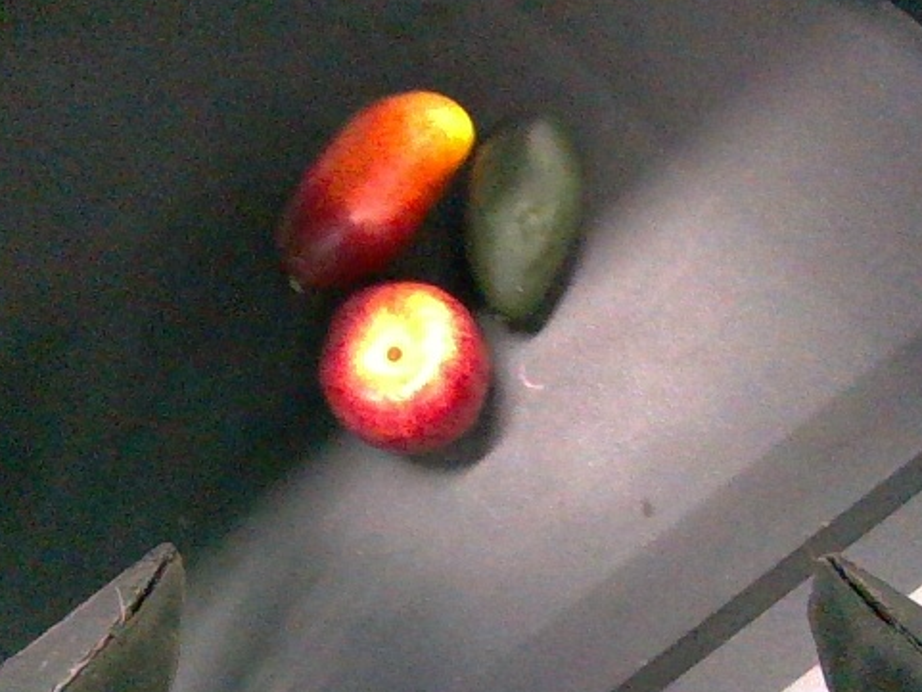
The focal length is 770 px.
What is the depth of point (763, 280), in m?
0.366
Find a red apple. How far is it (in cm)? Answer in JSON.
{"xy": [407, 367], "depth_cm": 32.7}
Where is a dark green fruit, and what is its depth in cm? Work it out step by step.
Position in the image: (522, 215)
Edges: (524, 119), (524, 326)
Span in pixels = 326 - 119 = 207 px
True span ≈ 10.1 cm
Distance = focal length · true span / span in pixels = 770 · 10.1 / 207 = 37.6 cm
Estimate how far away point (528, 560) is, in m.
0.356
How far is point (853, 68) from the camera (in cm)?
38.2
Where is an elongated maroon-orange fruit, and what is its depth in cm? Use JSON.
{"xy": [370, 186], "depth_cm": 37.2}
